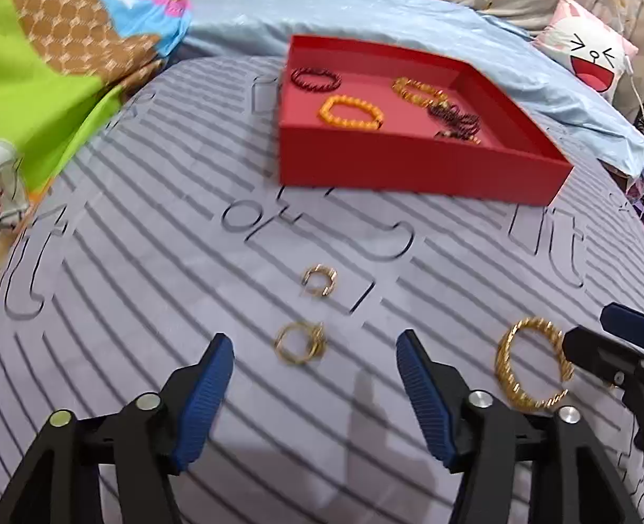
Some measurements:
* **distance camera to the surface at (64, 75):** 0.239 meters
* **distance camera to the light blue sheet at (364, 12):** 0.527 meters
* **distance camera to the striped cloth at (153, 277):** 0.166 meters
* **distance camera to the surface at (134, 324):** 0.148 meters
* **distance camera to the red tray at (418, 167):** 0.208 meters
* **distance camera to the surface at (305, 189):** 0.222 meters
